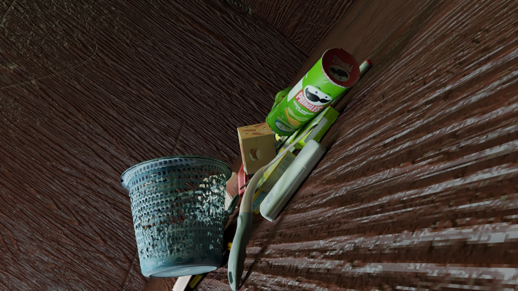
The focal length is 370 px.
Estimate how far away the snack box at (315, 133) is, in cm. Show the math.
Opposite edges: (294, 147), (338, 111)
Physical size ~ 11.3 cm
Size in the image = sqrt((338 - 294)**2 + (147 - 111)**2) = 57 px
Depth = focal length * physical size / size in the image = 370 * 11.3 / 57 = 73.4 cm
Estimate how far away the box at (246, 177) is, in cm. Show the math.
Opposite edges: (275, 141), (237, 186)
Physical size ~ 16.0 cm
Size in the image = sqrt((275 - 237)**2 + (186 - 141)**2) = 59 px
Depth = focal length * physical size / size in the image = 370 * 16.0 / 59 = 100.3 cm
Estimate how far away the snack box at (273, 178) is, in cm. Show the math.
Opposite edges: (291, 152), (252, 211)
Physical size ~ 14.6 cm
Size in the image = sqrt((291 - 252)**2 + (211 - 152)**2) = 71 px
Depth = focal length * physical size / size in the image = 370 * 14.6 / 71 = 76.1 cm
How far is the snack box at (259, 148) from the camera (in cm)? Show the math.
Opposite edges: (246, 125), (254, 173)
Physical size ~ 11.8 cm
Size in the image = sqrt((254 - 246)**2 + (173 - 125)**2) = 49 px
Depth = focal length * physical size / size in the image = 370 * 11.8 / 49 = 89.1 cm
